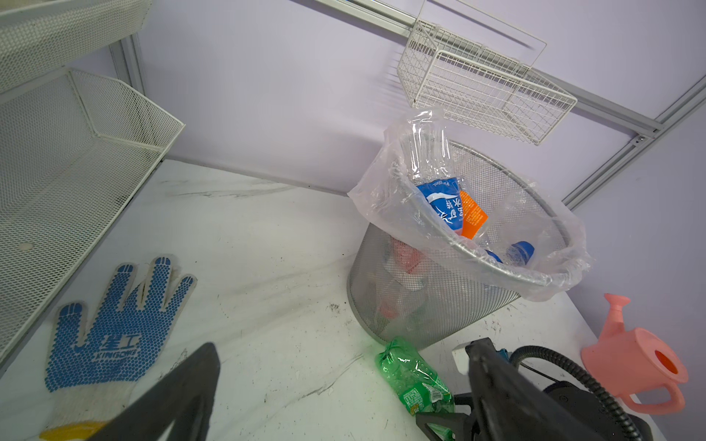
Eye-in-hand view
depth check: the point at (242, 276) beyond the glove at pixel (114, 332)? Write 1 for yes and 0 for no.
1

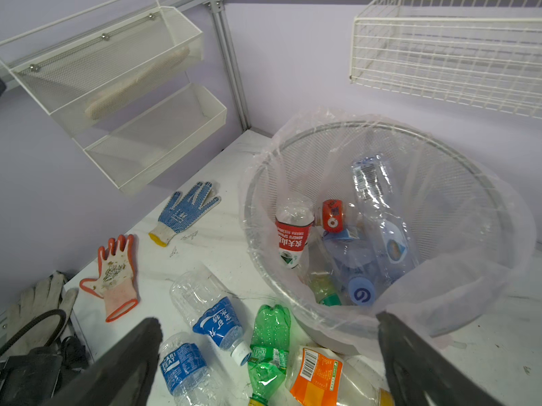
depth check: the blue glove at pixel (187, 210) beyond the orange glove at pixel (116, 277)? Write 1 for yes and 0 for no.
1

